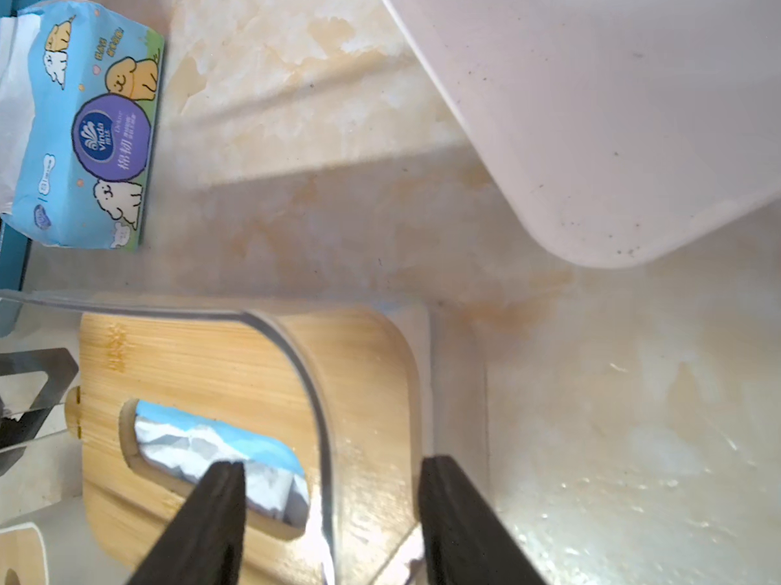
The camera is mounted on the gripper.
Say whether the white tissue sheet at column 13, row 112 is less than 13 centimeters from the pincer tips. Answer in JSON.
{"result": false}
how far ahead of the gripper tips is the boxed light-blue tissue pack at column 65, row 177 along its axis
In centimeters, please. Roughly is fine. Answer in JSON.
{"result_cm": 18}
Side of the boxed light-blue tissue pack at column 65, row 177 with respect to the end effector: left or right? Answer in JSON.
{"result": "left"}
